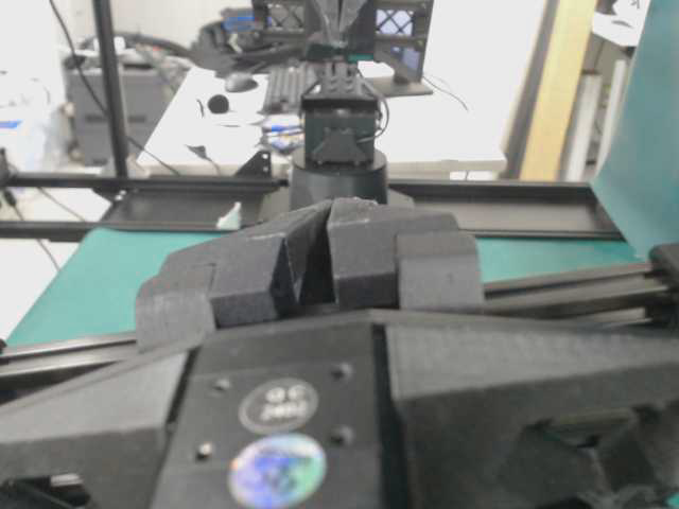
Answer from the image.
**Question:** Pixel (472, 162) and pixel (180, 112): distance (centimetres)? Leave out the unit.
**Answer:** 62

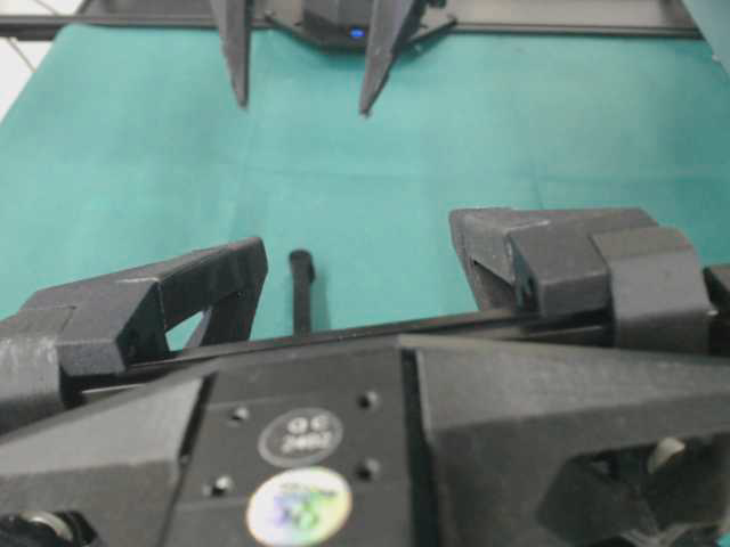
**Question:** Pixel (609, 122) and pixel (242, 194): distance (centimetres)? Leave out the unit.
**Answer:** 29

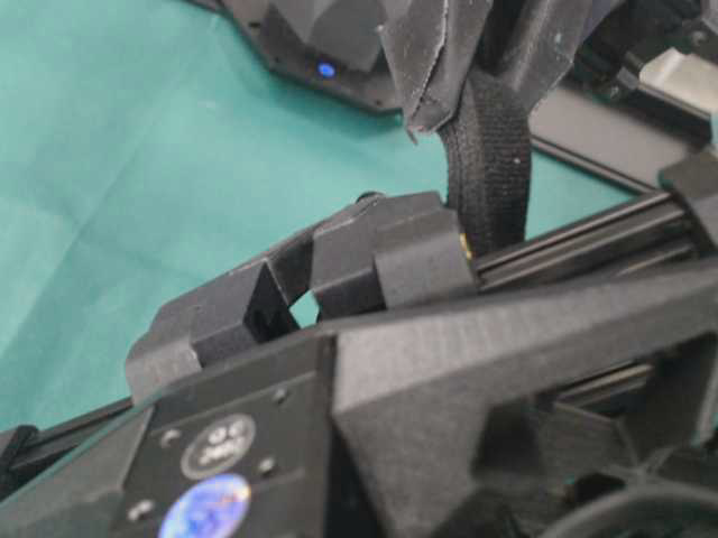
**Question:** Pixel (425, 147) and pixel (104, 441): distance (centimetres)? Leave out the unit.
**Answer:** 47

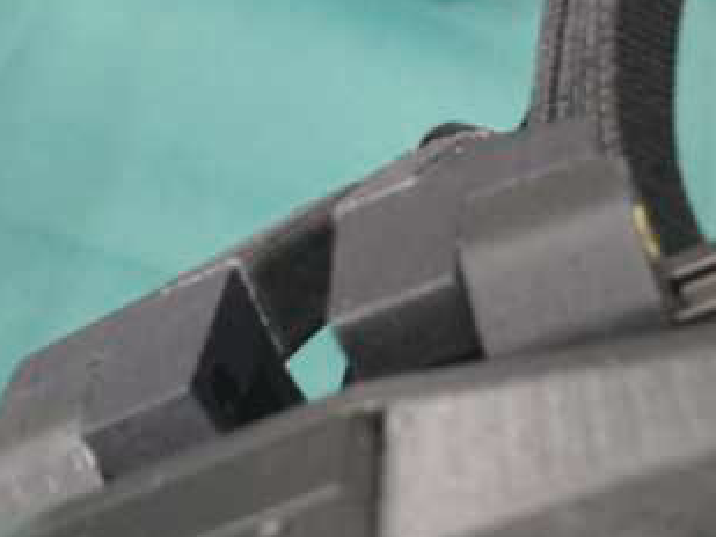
**Question:** Pixel (615, 466) and pixel (376, 350): distance (centimetres)? Leave out the unit.
**Answer:** 4

